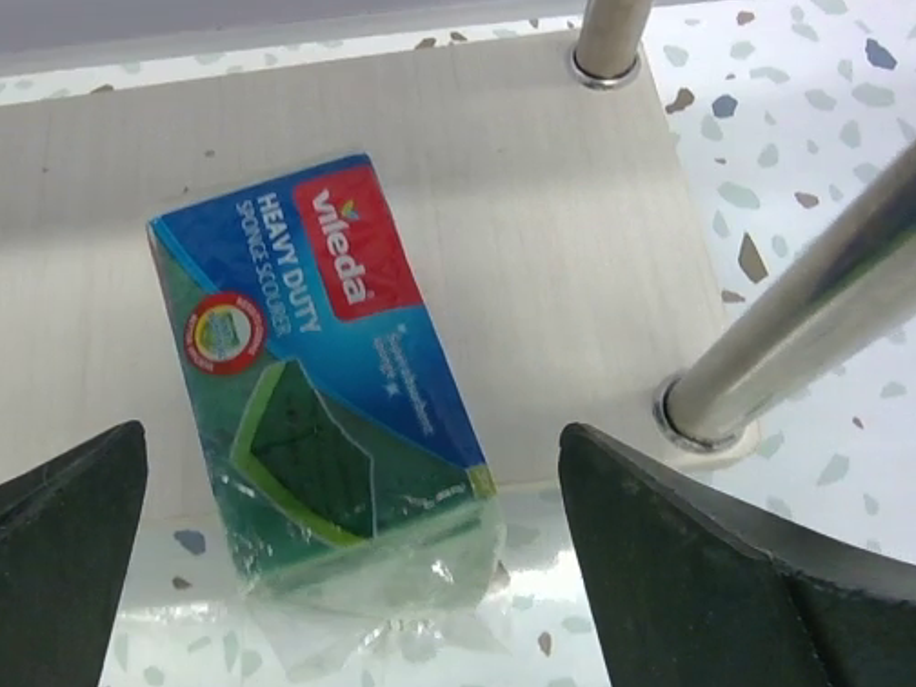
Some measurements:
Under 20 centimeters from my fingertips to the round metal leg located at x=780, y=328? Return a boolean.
True
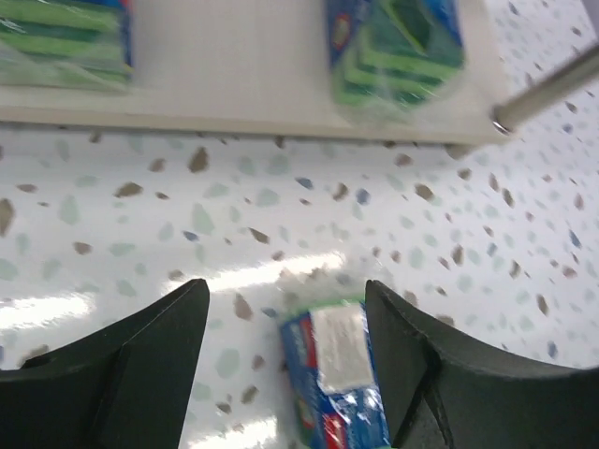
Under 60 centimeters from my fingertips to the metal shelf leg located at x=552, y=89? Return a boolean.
True
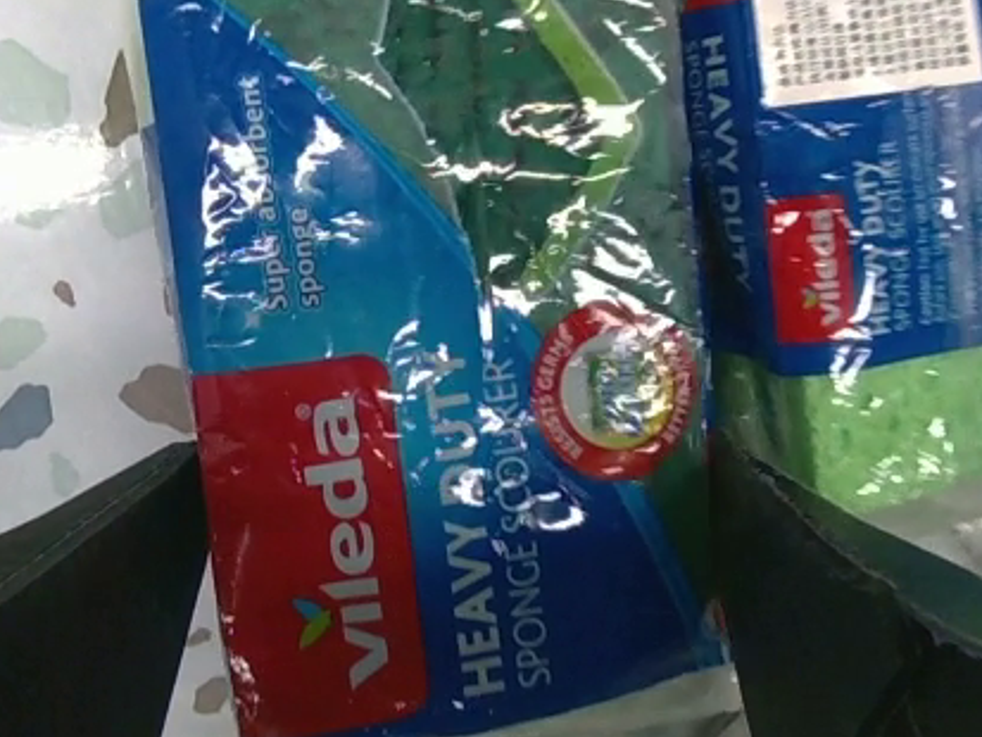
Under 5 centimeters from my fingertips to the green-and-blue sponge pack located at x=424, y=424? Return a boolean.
True
